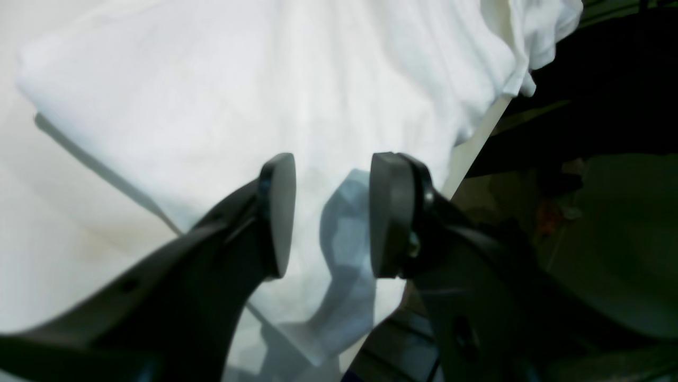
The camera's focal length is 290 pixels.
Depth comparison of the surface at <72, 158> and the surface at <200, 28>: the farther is the surface at <200, 28>.
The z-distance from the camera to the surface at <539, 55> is 253 millimeters.
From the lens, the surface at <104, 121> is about 103 millimeters away.
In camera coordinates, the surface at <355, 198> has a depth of 159 millimeters.
